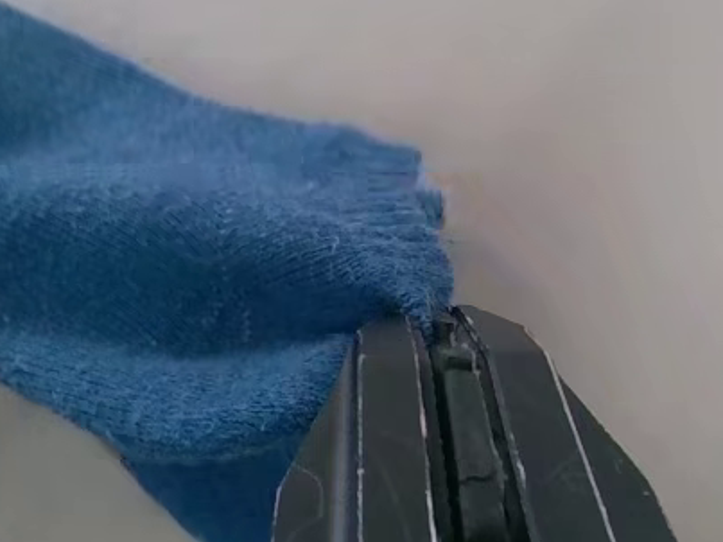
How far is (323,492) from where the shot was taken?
0.062m

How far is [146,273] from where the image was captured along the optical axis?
10.8 cm

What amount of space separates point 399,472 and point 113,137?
0.104 meters

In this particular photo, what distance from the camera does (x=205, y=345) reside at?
4.19 inches

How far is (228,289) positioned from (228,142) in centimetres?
4.5

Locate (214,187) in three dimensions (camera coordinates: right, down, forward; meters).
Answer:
(-0.023, -0.013, 0.111)

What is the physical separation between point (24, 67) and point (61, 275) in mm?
58

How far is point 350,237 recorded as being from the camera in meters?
0.099

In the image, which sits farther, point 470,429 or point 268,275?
point 268,275

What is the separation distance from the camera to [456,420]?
6.8 centimetres

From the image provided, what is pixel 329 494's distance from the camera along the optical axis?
0.201 feet

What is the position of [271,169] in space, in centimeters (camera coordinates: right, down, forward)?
(-1.7, -1.9, 13.0)

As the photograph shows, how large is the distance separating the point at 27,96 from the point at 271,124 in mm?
49

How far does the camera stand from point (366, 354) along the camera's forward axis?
3.03 inches

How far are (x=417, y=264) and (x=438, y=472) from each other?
1.49 inches

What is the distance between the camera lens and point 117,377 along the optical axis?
0.345 ft

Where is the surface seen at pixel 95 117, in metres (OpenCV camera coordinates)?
(-0.055, -0.032, 0.145)

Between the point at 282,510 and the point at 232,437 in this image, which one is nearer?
the point at 282,510

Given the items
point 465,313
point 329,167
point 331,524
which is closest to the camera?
point 331,524

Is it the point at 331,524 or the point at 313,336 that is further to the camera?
the point at 313,336

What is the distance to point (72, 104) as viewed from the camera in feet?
0.476

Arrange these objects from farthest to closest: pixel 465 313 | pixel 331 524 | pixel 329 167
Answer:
pixel 329 167, pixel 465 313, pixel 331 524

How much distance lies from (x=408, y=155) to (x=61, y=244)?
6.3cm
